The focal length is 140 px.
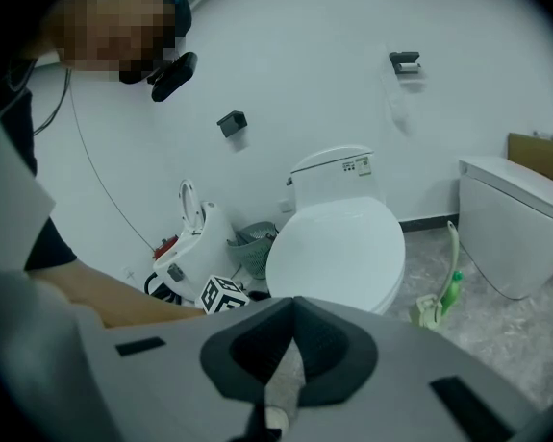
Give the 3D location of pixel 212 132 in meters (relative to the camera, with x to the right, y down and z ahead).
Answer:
(-0.541, -0.729, 1.060)

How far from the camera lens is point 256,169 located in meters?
1.073

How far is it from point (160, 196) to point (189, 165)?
48.3cm

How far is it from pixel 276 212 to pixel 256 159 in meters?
0.447

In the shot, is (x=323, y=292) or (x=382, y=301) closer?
(x=382, y=301)

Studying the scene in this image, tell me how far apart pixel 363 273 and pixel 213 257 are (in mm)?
948

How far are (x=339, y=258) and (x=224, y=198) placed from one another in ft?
4.097

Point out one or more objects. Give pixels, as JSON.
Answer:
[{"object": "green brush", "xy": [441, 297]}, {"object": "white wall", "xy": [295, 67]}]

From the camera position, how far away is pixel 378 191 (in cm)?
49.0

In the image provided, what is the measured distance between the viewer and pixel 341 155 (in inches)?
20.91

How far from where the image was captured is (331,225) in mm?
402

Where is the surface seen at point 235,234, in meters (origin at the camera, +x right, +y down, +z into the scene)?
(-0.327, 0.109, 1.132)

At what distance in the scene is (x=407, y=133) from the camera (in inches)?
22.24

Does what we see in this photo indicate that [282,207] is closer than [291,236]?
No

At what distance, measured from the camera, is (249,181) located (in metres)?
1.141

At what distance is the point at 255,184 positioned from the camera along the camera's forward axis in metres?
1.135

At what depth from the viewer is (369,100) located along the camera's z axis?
1.897 feet

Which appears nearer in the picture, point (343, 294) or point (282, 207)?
point (343, 294)
